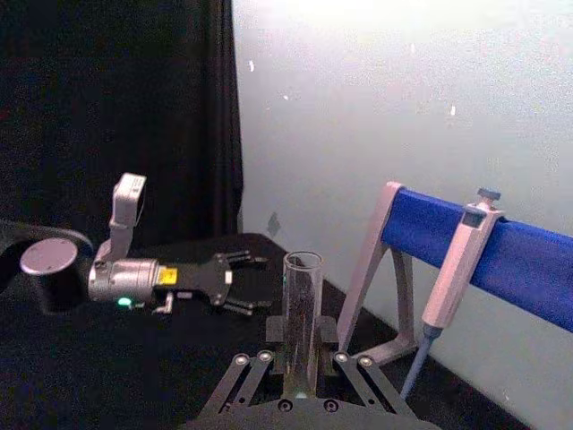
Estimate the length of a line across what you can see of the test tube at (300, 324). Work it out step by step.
True size ≈ 1.3 cm
Opposite edges: (284, 324), (317, 324)
Apparent size = 317 − 284 = 33 px
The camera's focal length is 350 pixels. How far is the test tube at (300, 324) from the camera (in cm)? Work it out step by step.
Distance from the camera = focal length × true size / apparent size = 350 × 1.3 / 33 = 13.8 cm
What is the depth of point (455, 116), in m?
0.460
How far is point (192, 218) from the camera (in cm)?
108.9
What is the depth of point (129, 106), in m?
0.919
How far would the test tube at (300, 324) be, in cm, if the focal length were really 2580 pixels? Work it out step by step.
Distance from the camera = focal length × true size / apparent size = 2580 × 1.3 / 33 = 101.6 cm
